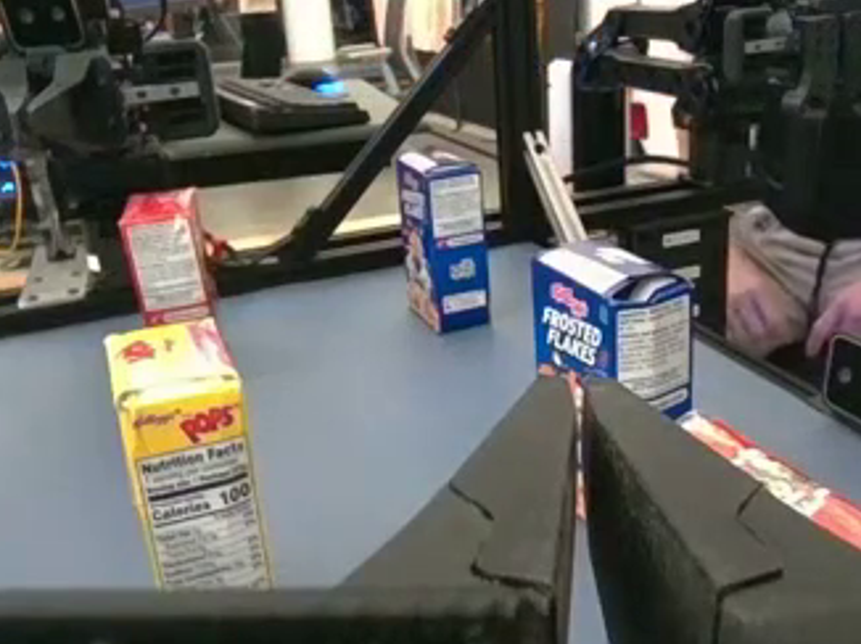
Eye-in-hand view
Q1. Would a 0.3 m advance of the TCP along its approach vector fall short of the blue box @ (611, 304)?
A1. No

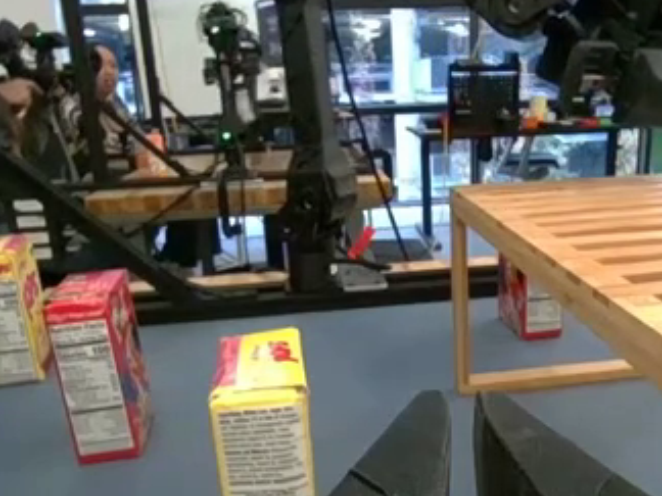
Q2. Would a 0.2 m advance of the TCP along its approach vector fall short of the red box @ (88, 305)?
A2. Yes

